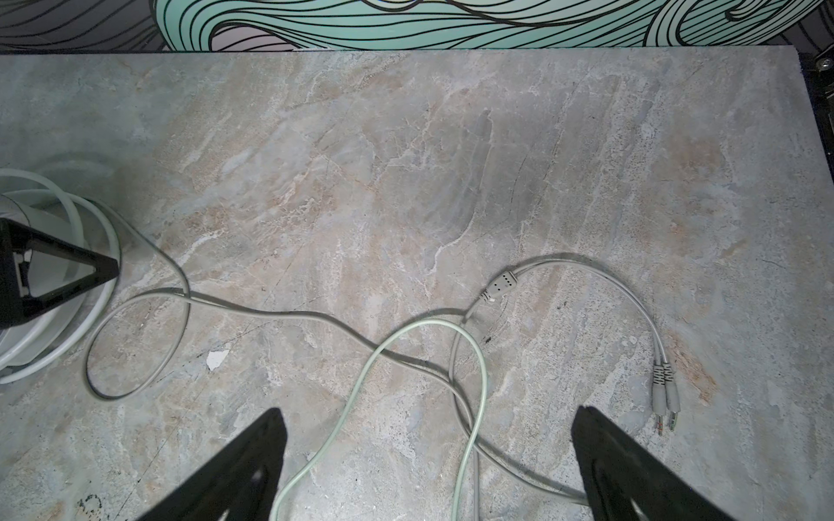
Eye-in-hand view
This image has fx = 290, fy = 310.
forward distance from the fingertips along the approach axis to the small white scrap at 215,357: 5 in
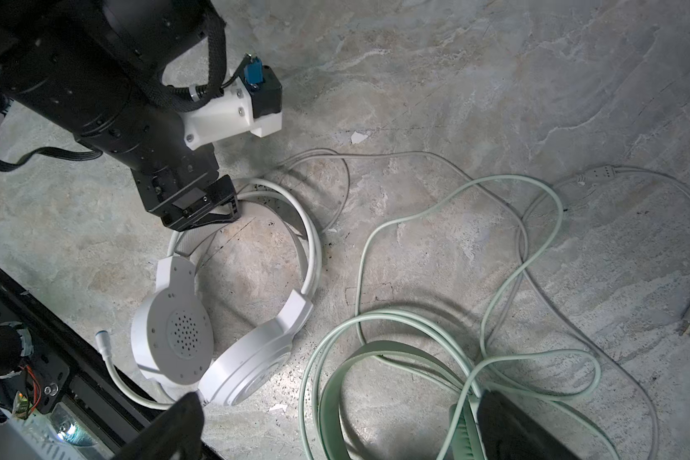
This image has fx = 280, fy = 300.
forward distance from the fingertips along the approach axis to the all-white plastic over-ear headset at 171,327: 6 in
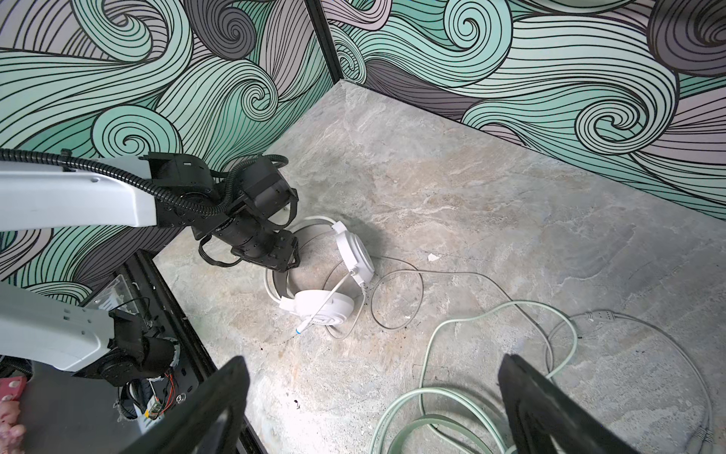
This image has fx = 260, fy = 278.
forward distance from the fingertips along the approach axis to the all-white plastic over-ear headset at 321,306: 9 in
